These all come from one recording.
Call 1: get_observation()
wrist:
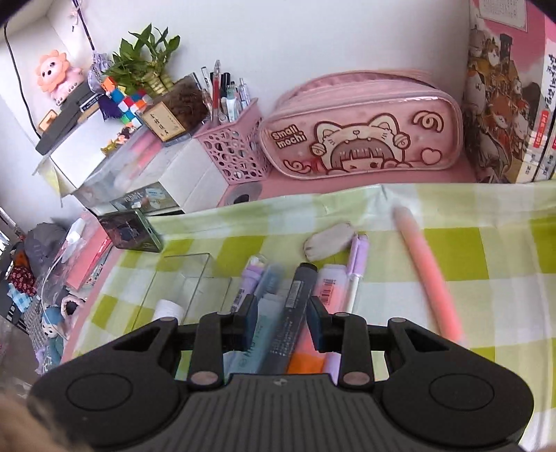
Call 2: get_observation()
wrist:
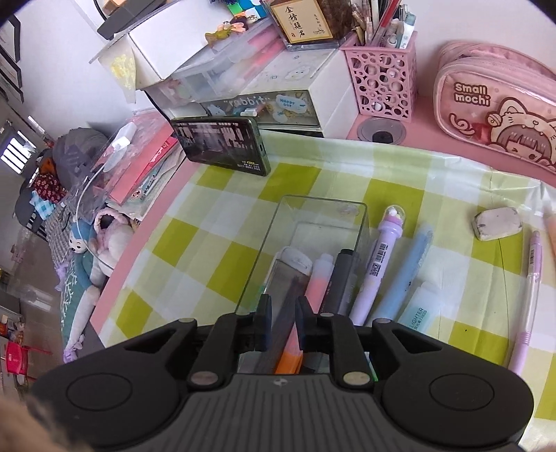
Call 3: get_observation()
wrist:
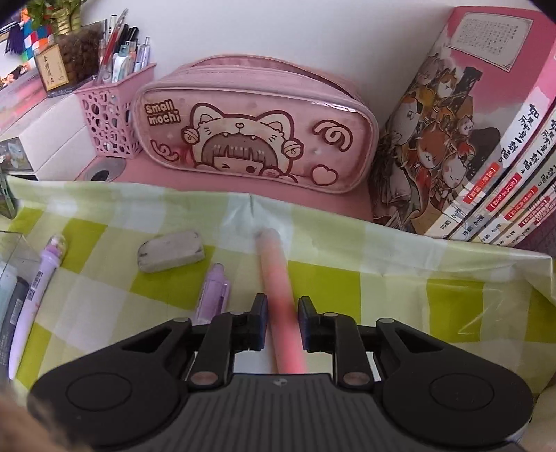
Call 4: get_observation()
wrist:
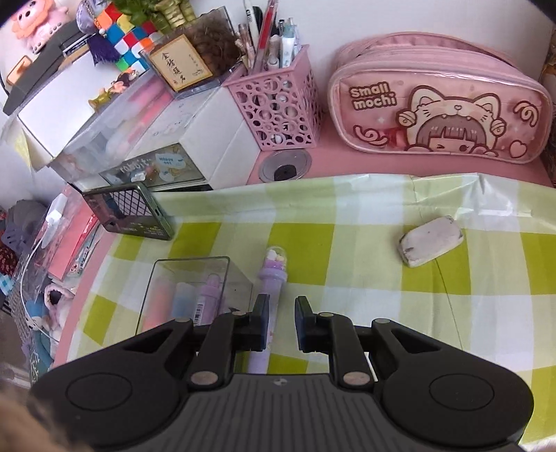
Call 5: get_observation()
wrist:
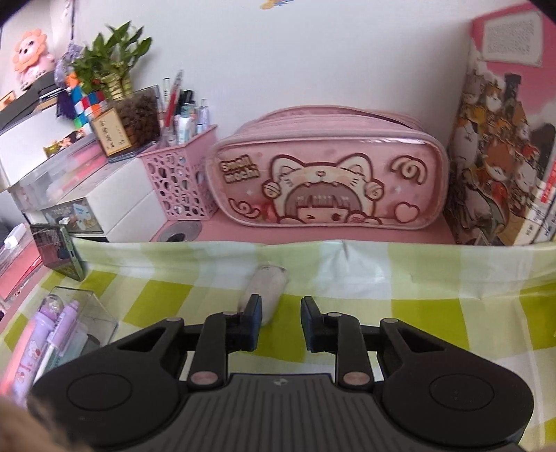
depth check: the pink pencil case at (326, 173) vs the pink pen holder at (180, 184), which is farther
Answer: pink pen holder
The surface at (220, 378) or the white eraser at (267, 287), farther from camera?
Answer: white eraser at (267, 287)
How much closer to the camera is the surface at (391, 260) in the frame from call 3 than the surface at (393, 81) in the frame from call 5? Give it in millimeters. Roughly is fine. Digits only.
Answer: 40
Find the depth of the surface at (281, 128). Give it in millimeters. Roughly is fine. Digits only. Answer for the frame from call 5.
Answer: 196
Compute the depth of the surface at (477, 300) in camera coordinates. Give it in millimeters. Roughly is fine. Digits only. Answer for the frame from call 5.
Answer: 149
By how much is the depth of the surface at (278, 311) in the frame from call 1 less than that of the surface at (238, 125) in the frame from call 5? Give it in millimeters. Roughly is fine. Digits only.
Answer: 88
